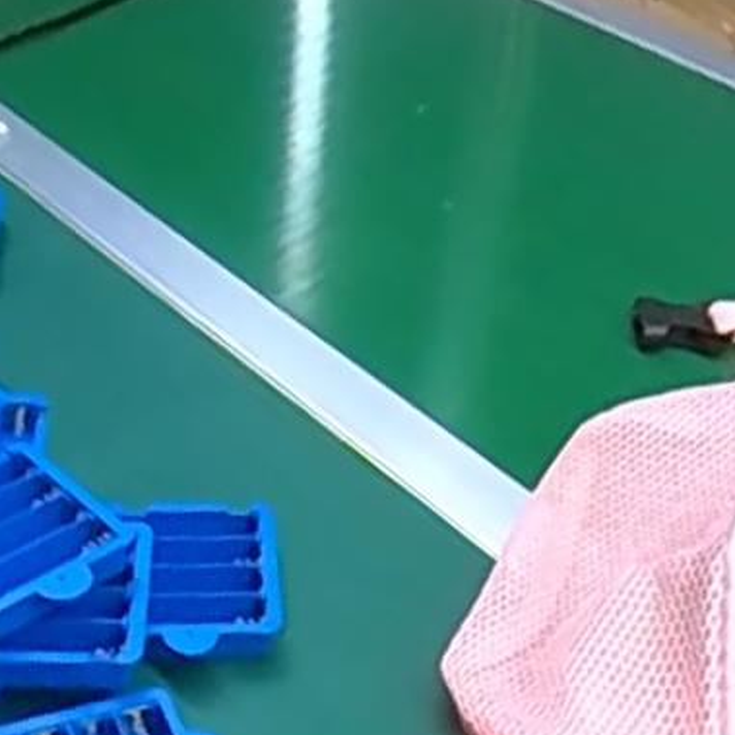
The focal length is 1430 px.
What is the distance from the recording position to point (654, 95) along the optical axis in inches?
45.64

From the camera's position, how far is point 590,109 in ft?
3.855

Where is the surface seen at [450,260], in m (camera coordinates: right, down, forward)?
(0.075, -0.096, 1.315)

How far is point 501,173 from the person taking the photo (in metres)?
1.226

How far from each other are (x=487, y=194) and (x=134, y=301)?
599mm

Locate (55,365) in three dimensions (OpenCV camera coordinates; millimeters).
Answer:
(-148, -1, 674)

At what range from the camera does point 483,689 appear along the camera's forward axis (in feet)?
1.549

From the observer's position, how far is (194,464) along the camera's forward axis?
25.77 inches

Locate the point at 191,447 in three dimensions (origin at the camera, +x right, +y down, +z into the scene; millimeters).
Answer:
(-82, 37, 659)

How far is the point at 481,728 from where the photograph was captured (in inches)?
17.96

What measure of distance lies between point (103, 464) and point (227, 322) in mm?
256

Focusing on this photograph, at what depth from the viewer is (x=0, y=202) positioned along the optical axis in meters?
0.710

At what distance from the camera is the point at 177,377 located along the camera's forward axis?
2.213 feet

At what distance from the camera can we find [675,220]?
121.5 centimetres
